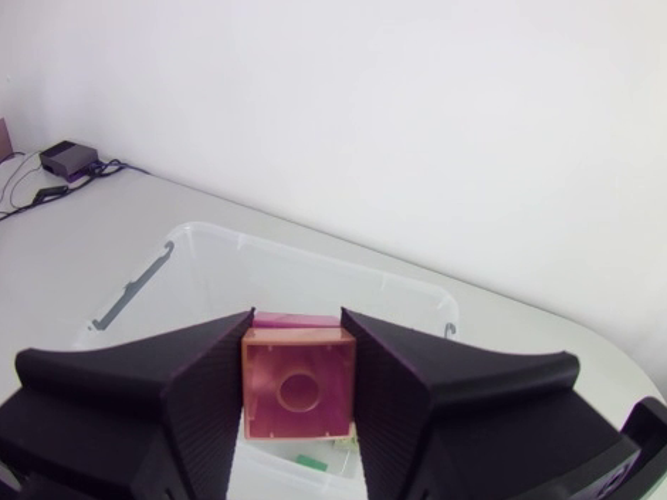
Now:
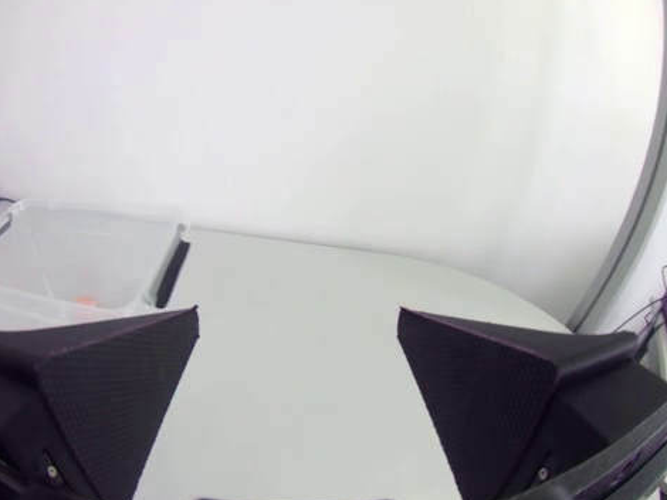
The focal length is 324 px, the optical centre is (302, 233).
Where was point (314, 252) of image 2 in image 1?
[509, 306]
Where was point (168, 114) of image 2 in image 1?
[380, 114]
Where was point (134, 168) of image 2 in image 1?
[320, 167]
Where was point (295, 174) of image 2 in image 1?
[515, 219]
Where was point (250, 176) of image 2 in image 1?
[466, 210]
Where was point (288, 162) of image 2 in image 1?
[512, 205]
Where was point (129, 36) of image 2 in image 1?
[333, 4]
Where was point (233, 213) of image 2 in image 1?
[433, 244]
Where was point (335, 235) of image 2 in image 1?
[530, 288]
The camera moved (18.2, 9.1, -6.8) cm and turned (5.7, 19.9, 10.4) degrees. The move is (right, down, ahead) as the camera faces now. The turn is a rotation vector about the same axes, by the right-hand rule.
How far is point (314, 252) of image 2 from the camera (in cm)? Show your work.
In image 1: (509, 306)
Lens distortion: too large to triangulate
Depth ~ 63.2 cm
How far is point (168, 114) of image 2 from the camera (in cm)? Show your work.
In image 1: (380, 114)
Lens distortion: too large to triangulate
Depth ~ 55.5 cm
